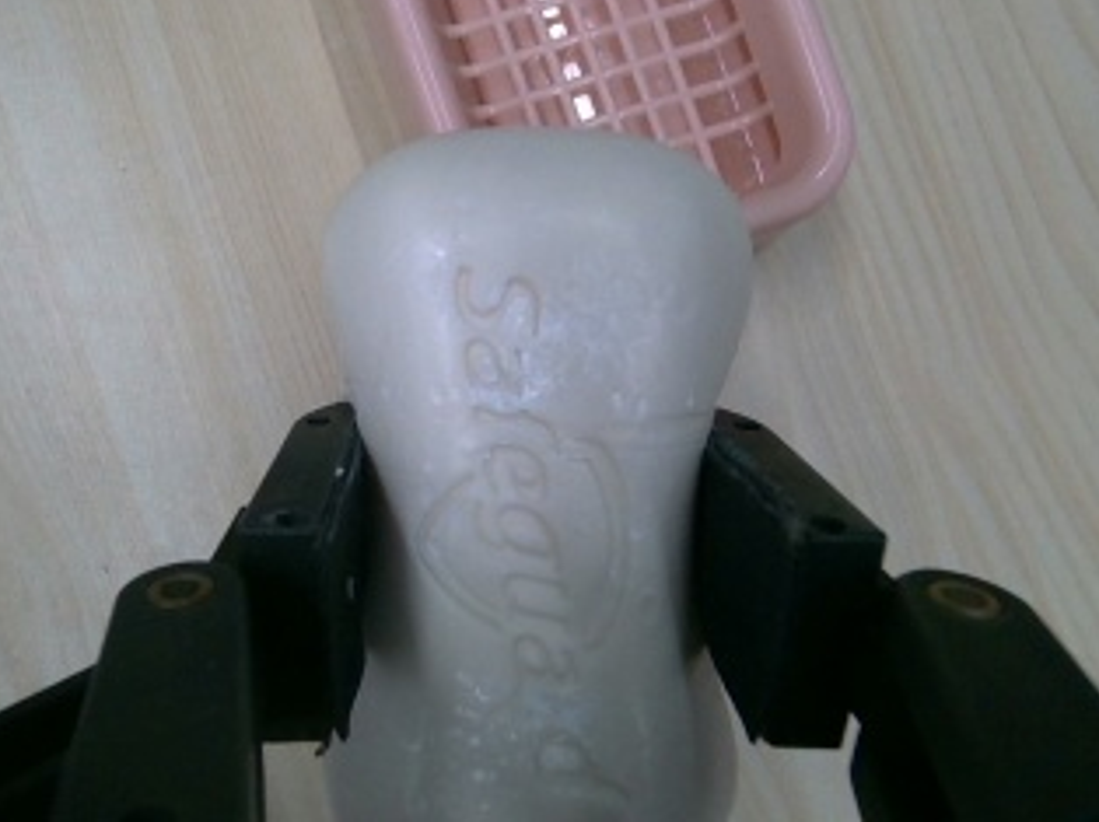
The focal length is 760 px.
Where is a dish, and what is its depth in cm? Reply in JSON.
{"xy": [635, 71], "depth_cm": 17.4}
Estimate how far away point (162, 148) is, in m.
0.18
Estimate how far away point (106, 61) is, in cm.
18.2
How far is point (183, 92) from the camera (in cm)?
18.2
